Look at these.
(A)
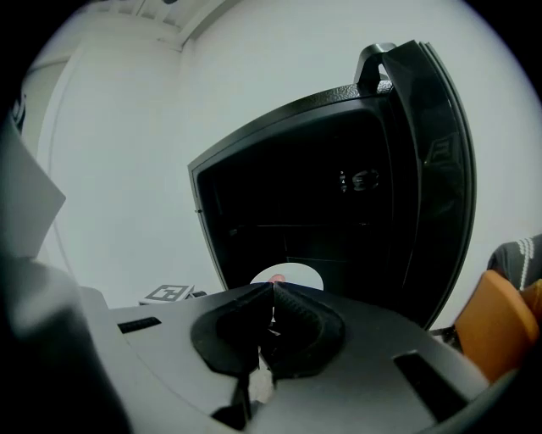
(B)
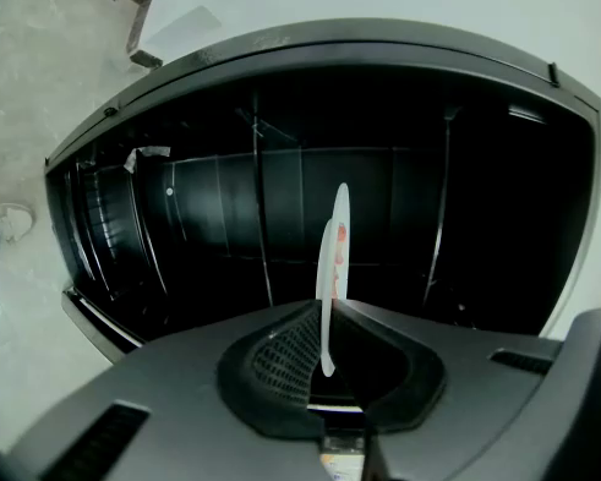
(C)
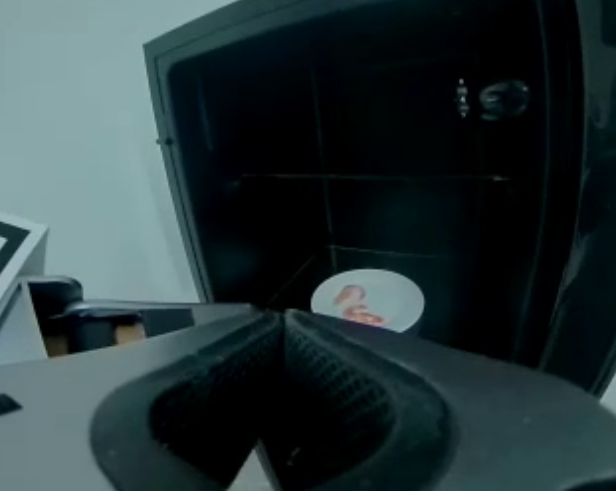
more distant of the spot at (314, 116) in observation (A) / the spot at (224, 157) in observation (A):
spot at (224, 157) in observation (A)
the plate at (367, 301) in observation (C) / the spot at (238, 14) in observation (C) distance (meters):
0.393
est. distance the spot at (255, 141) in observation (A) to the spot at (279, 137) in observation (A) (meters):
0.034
